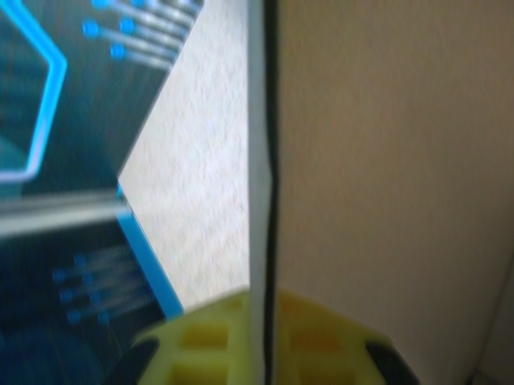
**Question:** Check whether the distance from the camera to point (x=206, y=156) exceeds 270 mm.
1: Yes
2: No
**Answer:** 1

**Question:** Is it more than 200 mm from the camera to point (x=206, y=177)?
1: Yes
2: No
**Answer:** 1

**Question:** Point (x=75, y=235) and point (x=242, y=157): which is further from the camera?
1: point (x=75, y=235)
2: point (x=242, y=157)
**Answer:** 1

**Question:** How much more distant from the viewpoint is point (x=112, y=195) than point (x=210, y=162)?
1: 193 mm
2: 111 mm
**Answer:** 1

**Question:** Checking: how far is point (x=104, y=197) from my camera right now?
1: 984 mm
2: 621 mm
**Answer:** 2

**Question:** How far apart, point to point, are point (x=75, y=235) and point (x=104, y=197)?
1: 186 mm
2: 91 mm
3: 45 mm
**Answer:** 2

